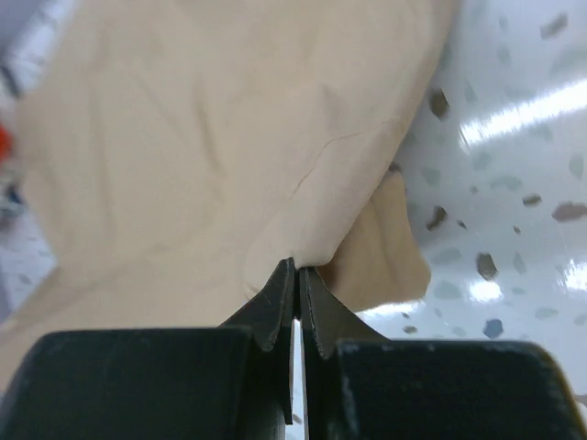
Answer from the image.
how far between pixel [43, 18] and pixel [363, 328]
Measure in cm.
58.2 centimeters or so.
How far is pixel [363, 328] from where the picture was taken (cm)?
Roughly 8.3 centimeters from the viewpoint.
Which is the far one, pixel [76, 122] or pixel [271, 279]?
Pixel [76, 122], it's more distant.
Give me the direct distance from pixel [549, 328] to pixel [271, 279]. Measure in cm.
Around 21.3 centimeters, point to point.
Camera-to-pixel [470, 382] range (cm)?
Looks like 3.1 centimeters.
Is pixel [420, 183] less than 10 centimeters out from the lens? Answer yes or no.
no
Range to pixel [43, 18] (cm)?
Roughly 45.5 centimeters.
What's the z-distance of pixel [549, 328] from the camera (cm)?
About 23.3 centimeters from the camera.
